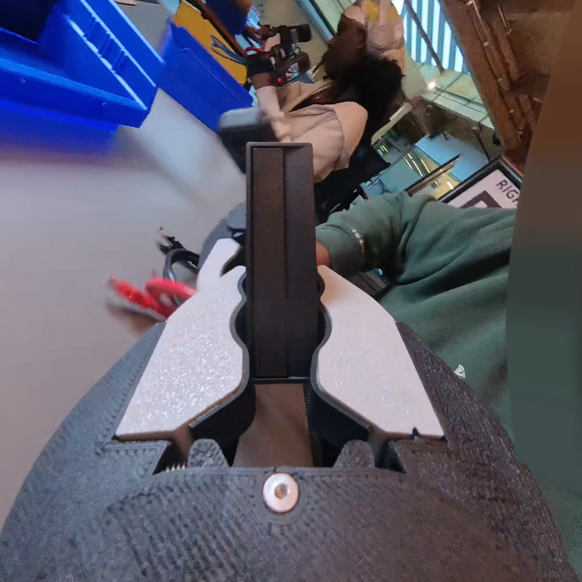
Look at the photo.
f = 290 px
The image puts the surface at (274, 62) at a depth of 73.9 cm.
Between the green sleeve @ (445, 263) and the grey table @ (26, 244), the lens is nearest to the grey table.
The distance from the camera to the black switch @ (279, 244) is 9.9 cm.
